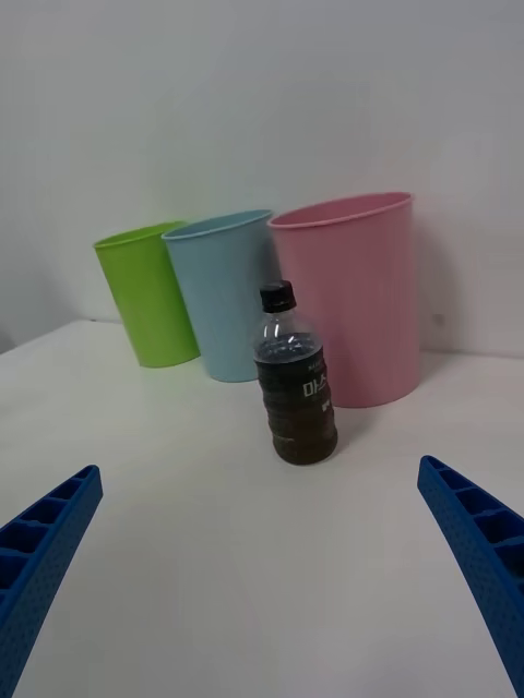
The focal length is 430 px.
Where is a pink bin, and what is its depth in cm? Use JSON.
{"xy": [355, 273], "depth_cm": 44.1}
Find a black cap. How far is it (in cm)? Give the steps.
Pixel: (277, 297)
Edge pixels: (262, 300), (293, 293)
Span in pixels = √((293 - 262)² + (300 - 293)²) = 32 px
True span ≈ 2.8 cm
Depth = focal length · true span / span in pixels = 430 · 2.8 / 32 = 37.6 cm
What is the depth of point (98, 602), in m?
0.34
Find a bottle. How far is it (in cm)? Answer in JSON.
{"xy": [289, 364], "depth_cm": 38.9}
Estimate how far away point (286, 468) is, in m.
0.44
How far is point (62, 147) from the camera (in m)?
0.89
